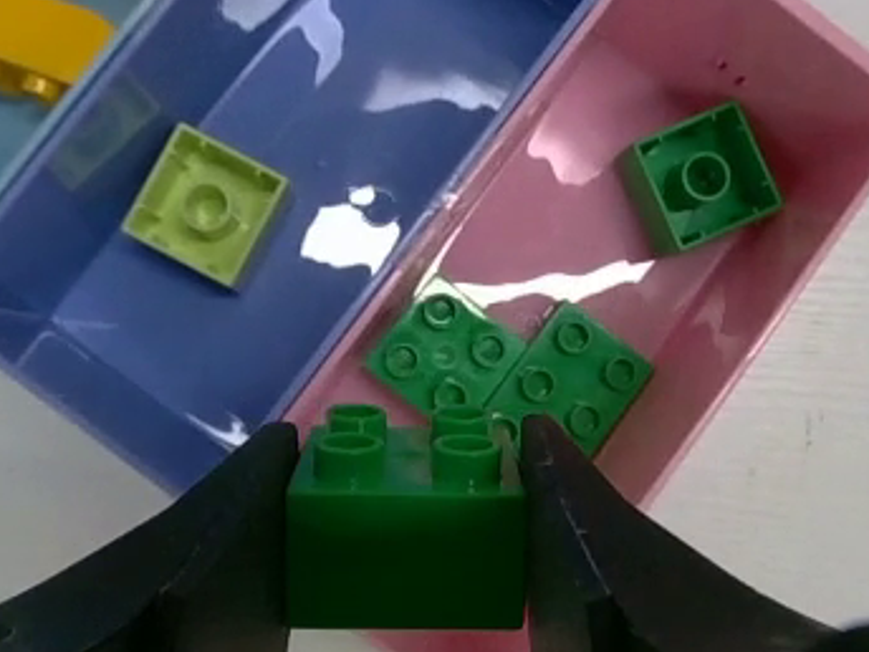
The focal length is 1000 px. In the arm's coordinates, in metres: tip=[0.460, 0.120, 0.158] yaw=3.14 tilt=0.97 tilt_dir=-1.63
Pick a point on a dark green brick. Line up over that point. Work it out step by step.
Dark green brick: at (405, 501)
Where the gripper would land: (412, 439)
Offset right in the picture ≈ -0.002 m
Offset up in the picture ≈ -0.007 m
Picture right, in the arm's axes = (cos(yaw), sin(yaw)) = (cos(3.14), sin(3.14)) = (-1.000, 0.002)
Picture up, in the arm's axes = (-sin(yaw), cos(yaw)) = (-0.002, -1.000)
Move = offset right × picture right + offset up × picture up = -0.002 × (-1.000, 0.002) + (-0.007) × (-0.002, -1.000) = (0.002, 0.007) m
New position = tip + move = (0.460, 0.120) + (0.002, 0.007) = (0.462, 0.127) m
Length of the move = √(0.002² + 0.007²) = 0.007 m
Lined up already (within 0.02 m)? 0.007 < 0.02, so yes
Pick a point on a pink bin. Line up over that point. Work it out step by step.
Pink bin: at (784, 291)
Where the gripper would land: (412, 439)
Offset right in the picture ≈ 0.084 m
Offset up in the picture ≈ 0.028 m
Picture right, in the arm's axes = (cos(yaw), sin(yaw)) = (cos(3.14), sin(3.14)) = (-1.000, 0.002)
Picture up, in the arm's axes = (-sin(yaw), cos(yaw)) = (-0.002, -1.000)
Move = offset right × picture right + offset up × picture up = 0.084 × (-1.000, 0.002) + 0.028 × (-0.002, -1.000) = (-0.084, -0.028) m
New position = tip + move = (0.460, 0.120) + (-0.084, -0.028) = (0.376, 0.092) m
Length of the move = √((-0.084)² + (-0.028)²) = 0.089 m
Lined up already (within 0.02 m)? 0.089 ≥ 0.02, so no
